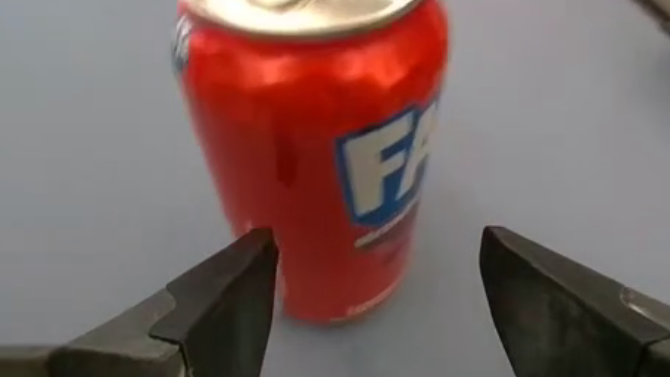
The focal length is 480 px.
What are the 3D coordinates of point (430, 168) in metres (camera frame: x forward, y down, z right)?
(0.222, -0.009, 0.044)

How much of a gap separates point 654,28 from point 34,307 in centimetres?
35.8

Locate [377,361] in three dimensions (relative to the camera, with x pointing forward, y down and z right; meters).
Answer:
(0.168, 0.060, 0.015)

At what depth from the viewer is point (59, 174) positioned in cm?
22.5

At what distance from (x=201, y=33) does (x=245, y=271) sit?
0.159 ft

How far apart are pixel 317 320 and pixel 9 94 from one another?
22.2 cm

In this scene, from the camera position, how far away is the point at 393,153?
0.350ft

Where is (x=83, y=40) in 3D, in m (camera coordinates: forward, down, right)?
(0.290, -0.092, -0.157)

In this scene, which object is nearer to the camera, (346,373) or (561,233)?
(346,373)

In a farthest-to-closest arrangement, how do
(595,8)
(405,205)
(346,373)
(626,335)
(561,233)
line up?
(595,8) → (561,233) → (346,373) → (405,205) → (626,335)

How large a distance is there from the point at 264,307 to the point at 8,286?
151mm

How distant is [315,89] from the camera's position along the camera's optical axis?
3.54 inches

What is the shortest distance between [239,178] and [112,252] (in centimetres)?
11.4

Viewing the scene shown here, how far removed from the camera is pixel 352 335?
174 mm

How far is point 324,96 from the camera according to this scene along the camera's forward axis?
0.297 feet

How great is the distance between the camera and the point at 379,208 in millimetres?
119

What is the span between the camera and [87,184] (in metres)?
0.221

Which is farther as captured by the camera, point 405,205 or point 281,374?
point 281,374

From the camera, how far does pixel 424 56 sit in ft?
0.315

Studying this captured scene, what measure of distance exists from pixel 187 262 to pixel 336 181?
110 mm

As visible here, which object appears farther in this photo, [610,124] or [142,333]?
[610,124]

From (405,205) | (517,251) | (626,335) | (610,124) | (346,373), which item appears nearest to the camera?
(626,335)

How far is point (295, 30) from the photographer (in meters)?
0.086
